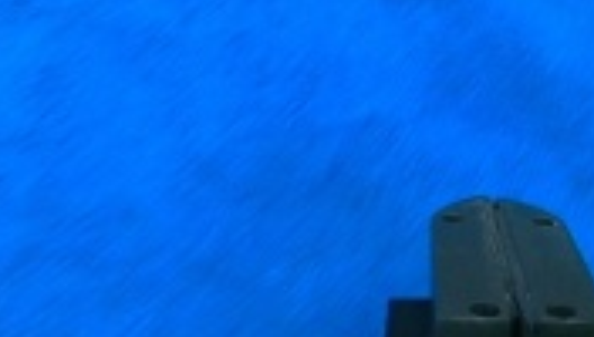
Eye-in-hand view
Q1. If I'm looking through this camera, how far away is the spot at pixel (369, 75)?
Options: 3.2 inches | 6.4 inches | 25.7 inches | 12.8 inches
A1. 6.4 inches

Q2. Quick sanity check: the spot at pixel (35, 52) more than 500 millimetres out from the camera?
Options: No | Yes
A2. No

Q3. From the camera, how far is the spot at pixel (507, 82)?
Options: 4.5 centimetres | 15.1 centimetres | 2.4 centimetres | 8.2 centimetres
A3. 15.1 centimetres

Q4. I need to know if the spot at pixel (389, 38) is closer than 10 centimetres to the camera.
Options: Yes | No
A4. No

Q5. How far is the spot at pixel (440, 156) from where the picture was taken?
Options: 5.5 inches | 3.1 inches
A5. 5.5 inches

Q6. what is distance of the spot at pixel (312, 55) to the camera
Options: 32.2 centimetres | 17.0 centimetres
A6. 17.0 centimetres

